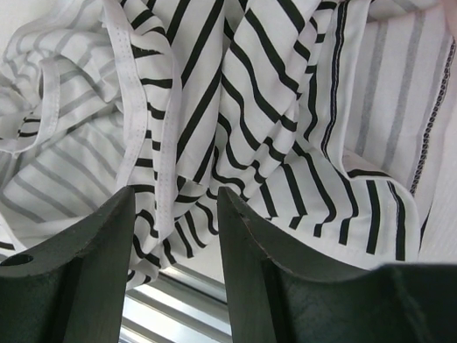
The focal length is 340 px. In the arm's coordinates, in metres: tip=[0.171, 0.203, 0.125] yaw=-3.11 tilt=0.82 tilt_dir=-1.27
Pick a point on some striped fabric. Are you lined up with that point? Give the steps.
Striped fabric: pixel (285, 85)
Spot straight below the gripper: (203, 171)
Error right in the picture ≈ 0.046 m
Error up in the picture ≈ 0.050 m
Picture right, in the arm's axes = (cos(yaw), sin(yaw)) = (cos(-3.11), sin(-3.11)) = (-1.000, -0.032)
Picture up, in the arm's axes = (-sin(yaw), cos(yaw)) = (0.032, -1.000)
Move = error right × picture right + error up × picture up = 0.046 × (-1.000, -0.032) + 0.050 × (0.032, -1.000) = (-0.044, -0.051) m
New position = tip + move = (0.171, 0.203) + (-0.044, -0.051) = (0.127, 0.152) m
Length of the move = √((-0.044)² + (-0.051)²) = 0.067 m
Lined up (within 0.02 m)? 0.067 ≥ 0.02, so no
